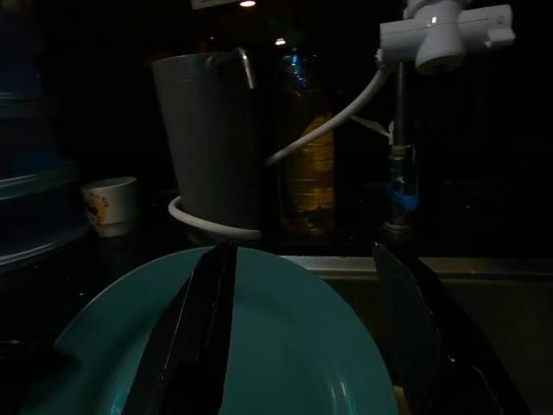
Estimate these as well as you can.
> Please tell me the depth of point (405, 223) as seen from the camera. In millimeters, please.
451 mm.
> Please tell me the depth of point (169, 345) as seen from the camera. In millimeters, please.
68 mm.
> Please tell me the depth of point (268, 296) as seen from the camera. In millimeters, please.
219 mm.
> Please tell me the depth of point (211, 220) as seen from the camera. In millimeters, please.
458 mm.
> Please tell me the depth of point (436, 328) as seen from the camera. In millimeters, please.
71 mm.
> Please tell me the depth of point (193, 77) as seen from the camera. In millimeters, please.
407 mm.
